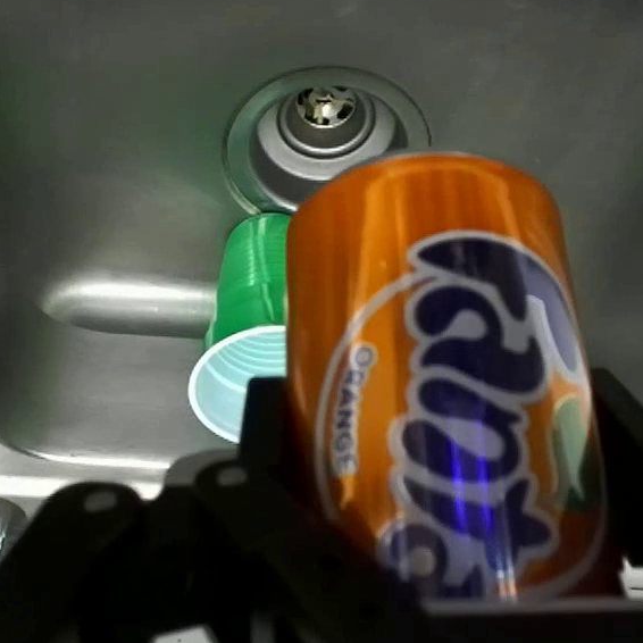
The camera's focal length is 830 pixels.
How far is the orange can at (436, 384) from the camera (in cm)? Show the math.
True size ≈ 5.1 cm
Edge pixels: (290, 407), (586, 362)
Apparent size = √((586 - 290)² + (407 - 362)²) = 299 px
Distance = focal length · true size / apparent size = 830 · 5.1 / 299 = 14.2 cm
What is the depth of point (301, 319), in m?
0.154
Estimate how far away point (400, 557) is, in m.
0.123
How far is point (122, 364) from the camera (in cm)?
51.5
